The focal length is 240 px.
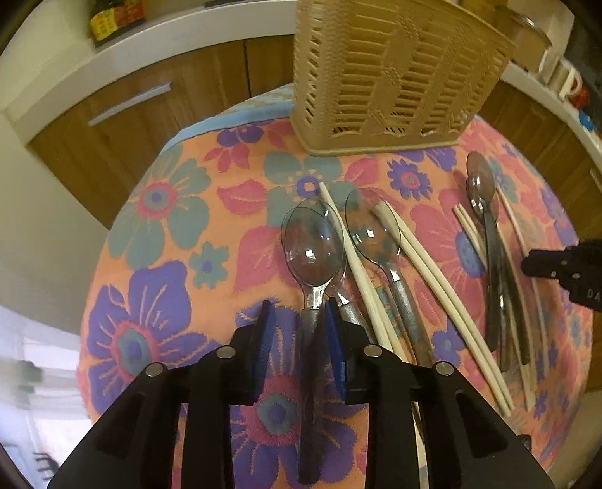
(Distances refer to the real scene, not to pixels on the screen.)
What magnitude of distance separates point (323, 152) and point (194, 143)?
0.114 m

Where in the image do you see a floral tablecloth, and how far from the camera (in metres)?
(158, 232), 0.146 metres

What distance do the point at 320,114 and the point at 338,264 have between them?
0.104 meters

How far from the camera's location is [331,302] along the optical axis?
0.113 m

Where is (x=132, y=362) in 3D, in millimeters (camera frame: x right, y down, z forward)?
(-106, 73, 108)

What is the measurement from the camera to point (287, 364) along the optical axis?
0.385ft

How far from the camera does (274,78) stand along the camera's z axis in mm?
279

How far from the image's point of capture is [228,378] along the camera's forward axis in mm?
68

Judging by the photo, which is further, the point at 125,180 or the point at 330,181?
the point at 125,180

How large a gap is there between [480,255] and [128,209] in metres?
0.280

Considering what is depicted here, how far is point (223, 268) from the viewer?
13.8 centimetres

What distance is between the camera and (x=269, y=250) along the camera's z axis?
14.5 cm

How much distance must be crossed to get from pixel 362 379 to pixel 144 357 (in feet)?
0.413

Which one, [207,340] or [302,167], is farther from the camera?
[302,167]

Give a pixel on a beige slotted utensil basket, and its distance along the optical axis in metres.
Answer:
(390, 69), 0.115 metres

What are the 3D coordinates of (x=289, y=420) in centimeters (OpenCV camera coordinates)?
(-0.6, 9.5, 10.3)

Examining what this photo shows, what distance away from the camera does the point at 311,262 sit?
0.435 ft

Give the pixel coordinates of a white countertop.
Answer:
(146, 35)

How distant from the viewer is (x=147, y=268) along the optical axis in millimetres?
134

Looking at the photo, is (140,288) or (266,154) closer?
(140,288)
